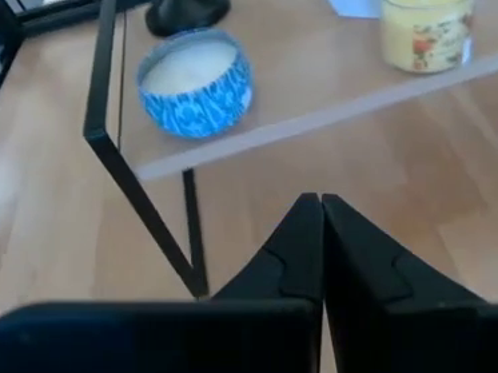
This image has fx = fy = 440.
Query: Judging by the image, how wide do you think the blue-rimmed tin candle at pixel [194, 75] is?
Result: 2.3in
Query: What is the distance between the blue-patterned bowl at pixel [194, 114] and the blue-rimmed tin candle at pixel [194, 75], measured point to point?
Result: 0.8in
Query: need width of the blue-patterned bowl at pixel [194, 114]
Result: 2.3in
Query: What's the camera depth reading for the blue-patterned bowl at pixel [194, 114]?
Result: 8.6in
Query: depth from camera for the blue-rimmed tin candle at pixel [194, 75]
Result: 8.8in
